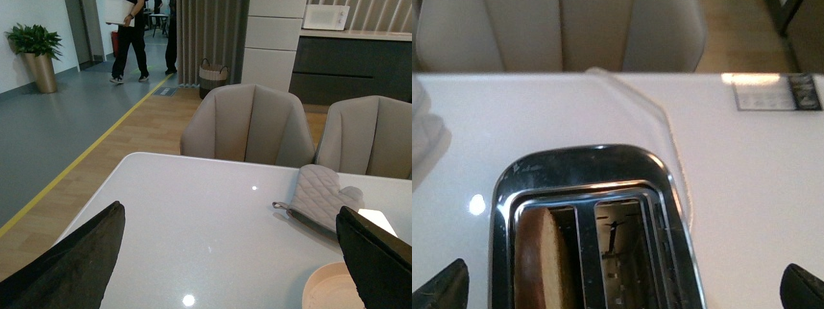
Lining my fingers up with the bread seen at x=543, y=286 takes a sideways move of 3.5 centimetres to the left.
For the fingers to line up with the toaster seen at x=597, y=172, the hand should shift 0.4 centimetres to the left.
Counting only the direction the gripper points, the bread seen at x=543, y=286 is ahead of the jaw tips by 8.0 centimetres.
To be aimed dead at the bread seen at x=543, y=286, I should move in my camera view down.
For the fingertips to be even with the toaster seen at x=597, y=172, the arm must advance 20.4 centimetres.
